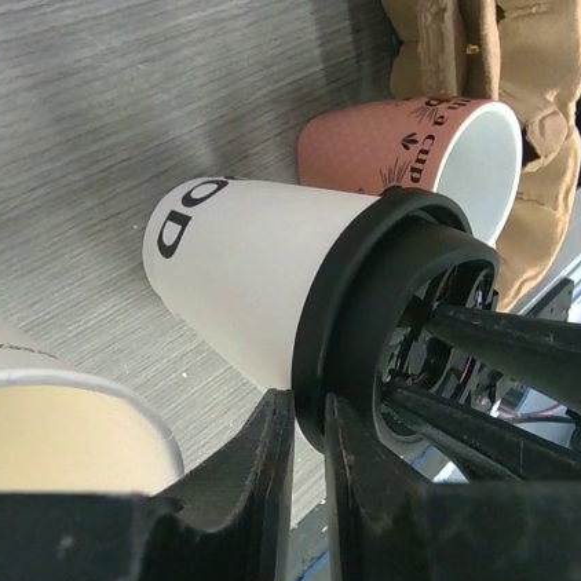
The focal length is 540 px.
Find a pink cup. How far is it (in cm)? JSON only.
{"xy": [468, 165], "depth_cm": 24.7}
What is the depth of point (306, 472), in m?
0.371
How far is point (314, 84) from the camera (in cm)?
25.3
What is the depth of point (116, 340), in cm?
22.9
